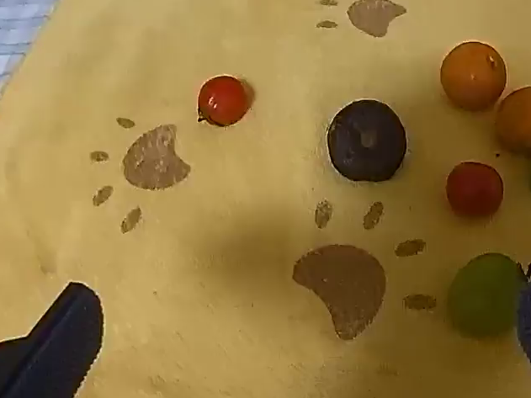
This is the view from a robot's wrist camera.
Which side edge of the image, left or right, would the dark round fruit at column 368, row 141 reach if pushed sideways along the longest route out? -> left
Suppose a tracker confused the two and placed the dark round fruit at column 368, row 141 at the red tomato at column 223, row 100's location. In the image, is its error toward the right or left? -> left
